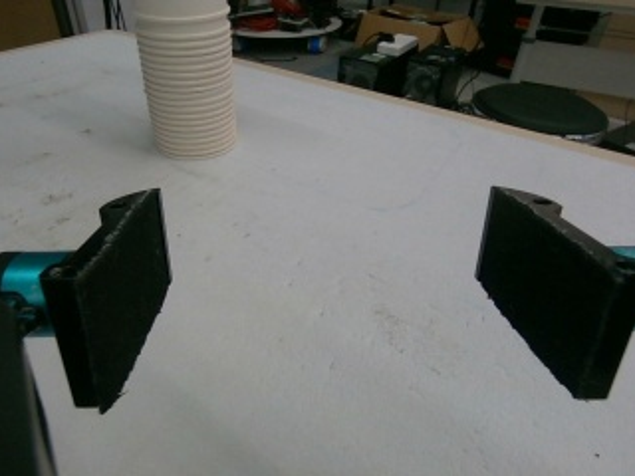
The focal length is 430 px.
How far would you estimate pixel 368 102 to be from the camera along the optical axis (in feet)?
1.57

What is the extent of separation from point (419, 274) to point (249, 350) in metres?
0.11

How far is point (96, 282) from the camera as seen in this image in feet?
0.24

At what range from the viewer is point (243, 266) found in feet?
0.84

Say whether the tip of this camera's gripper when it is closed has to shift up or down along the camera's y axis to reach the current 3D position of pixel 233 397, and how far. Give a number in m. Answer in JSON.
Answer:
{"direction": "down", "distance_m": 0.065}

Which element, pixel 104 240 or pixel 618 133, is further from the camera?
pixel 618 133

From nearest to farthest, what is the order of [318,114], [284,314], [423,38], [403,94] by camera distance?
[284,314] < [318,114] < [403,94] < [423,38]

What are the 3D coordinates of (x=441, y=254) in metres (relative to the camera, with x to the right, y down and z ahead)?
(0.078, 0.011, 0.279)

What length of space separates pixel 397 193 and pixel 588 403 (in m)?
0.18

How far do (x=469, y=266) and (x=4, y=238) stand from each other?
0.962 ft

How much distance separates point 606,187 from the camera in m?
0.36

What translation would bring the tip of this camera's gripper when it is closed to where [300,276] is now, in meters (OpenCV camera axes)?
(-0.012, 0.016, 0.142)

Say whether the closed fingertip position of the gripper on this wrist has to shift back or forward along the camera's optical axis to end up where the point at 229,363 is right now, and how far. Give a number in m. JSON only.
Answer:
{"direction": "forward", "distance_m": 0.091}

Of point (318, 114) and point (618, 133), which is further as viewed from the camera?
point (618, 133)

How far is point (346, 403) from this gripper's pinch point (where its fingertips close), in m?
0.10

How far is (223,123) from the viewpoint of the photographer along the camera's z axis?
35.4cm

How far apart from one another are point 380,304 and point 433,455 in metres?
0.08

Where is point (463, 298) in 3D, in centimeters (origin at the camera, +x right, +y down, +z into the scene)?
(8.2, 3.4, 24.9)

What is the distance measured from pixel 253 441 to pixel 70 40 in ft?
2.24

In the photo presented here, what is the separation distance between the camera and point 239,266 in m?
0.26

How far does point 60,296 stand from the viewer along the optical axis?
67 mm

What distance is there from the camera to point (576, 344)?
0.272 feet

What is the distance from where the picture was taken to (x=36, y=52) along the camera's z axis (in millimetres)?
570

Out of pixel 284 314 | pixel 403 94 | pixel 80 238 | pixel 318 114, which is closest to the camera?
pixel 284 314

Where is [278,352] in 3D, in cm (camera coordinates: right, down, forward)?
(-1.9, 5.6, 21.2)

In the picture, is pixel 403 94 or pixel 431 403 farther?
pixel 403 94

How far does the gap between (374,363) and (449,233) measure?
12.4 centimetres
